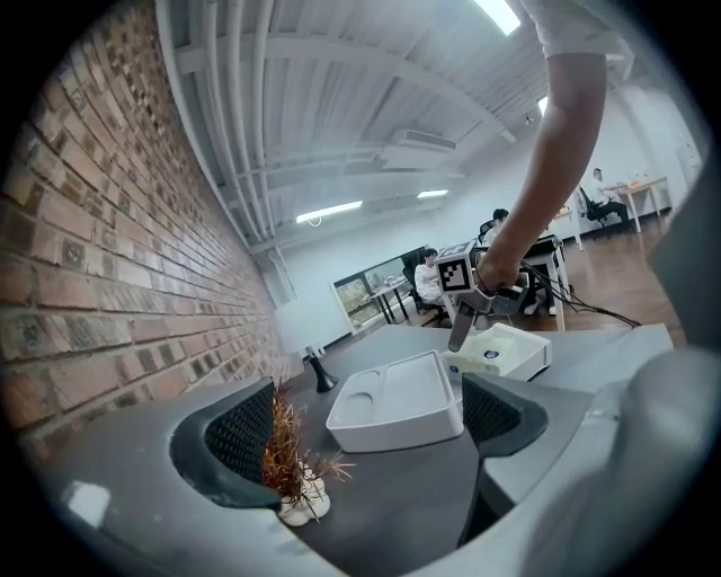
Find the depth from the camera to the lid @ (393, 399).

I'd estimate 1.0 feet.

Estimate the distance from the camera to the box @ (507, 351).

0.8 feet from the camera.

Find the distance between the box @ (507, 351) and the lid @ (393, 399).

My estimate is 0.8 feet.

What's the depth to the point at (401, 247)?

About 15.6 feet.

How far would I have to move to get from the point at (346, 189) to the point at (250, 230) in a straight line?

It comes to 6.4 feet.

